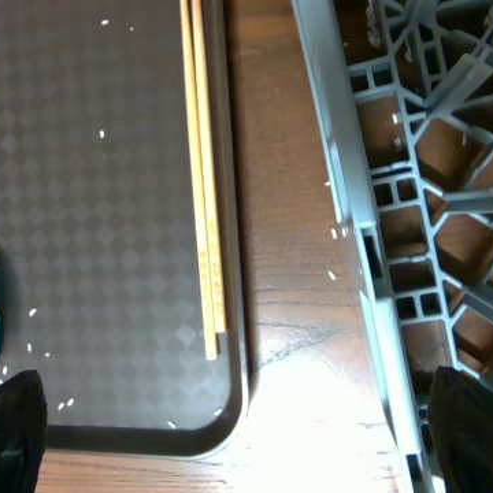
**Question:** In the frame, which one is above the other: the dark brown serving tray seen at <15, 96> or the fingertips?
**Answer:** the dark brown serving tray seen at <15, 96>

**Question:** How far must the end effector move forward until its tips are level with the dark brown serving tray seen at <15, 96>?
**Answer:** 25.6 centimeters

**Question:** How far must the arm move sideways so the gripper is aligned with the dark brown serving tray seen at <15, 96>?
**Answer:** 16.2 centimeters to the left

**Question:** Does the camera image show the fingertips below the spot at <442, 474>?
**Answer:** no

